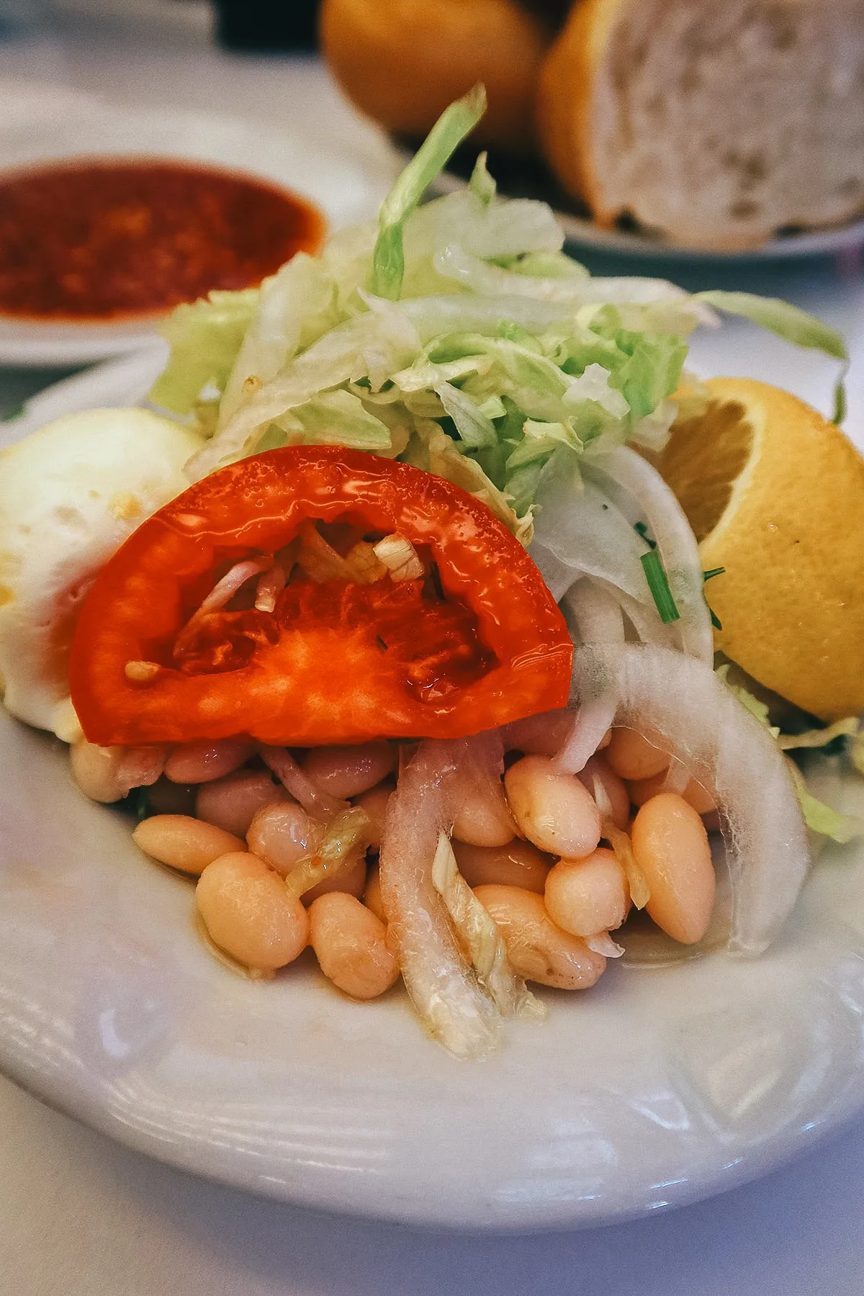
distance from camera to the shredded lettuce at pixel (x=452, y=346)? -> 6.9 inches
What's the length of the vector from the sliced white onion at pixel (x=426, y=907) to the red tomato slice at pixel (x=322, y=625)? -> 1.4 inches
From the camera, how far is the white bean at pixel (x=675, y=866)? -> 6.0 inches
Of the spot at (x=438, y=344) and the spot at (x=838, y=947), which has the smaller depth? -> the spot at (x=838, y=947)
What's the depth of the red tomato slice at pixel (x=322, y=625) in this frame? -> 6.4 inches
